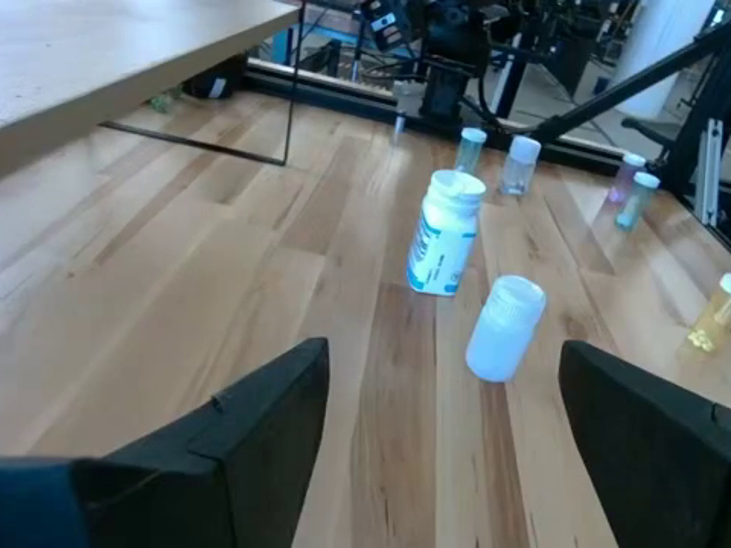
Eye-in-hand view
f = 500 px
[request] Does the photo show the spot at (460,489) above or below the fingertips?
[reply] The spot at (460,489) appears below the fingertips in the photo.
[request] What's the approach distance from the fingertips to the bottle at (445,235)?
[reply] ~24 centimetres.
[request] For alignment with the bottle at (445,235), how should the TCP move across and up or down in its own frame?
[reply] Right by 1 centimetre, down by 3 centimetres.
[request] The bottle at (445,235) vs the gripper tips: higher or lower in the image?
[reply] In the image, the bottle at (445,235) appears higher than the gripper tips.
